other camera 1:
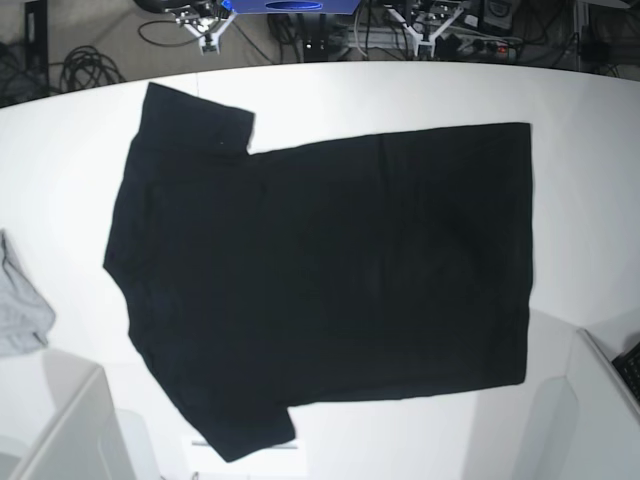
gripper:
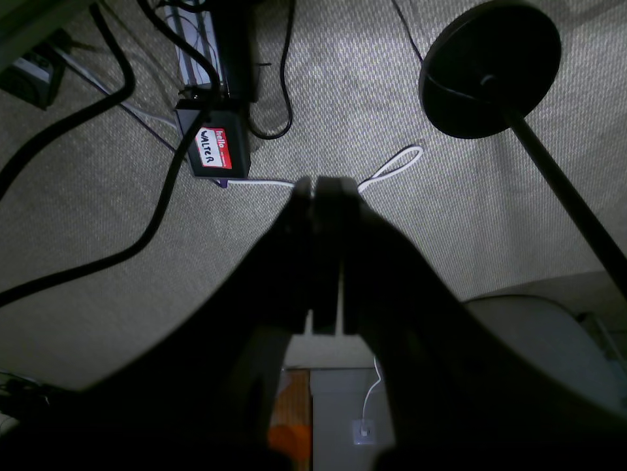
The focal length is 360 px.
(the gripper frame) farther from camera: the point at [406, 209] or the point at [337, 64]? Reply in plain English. Of the point at [406, 209] and the point at [337, 64], the one sitting further away is the point at [406, 209].
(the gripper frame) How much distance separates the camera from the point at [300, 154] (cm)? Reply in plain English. From the look of it, the point at [300, 154] is 59.5 cm from the camera.
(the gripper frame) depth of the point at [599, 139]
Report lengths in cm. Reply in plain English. Relative to the camera, the point at [599, 139] sits at a depth of 56.7 cm.
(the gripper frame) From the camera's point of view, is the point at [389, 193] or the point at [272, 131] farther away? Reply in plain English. As for the point at [272, 131] and the point at [389, 193], the farther away is the point at [389, 193].
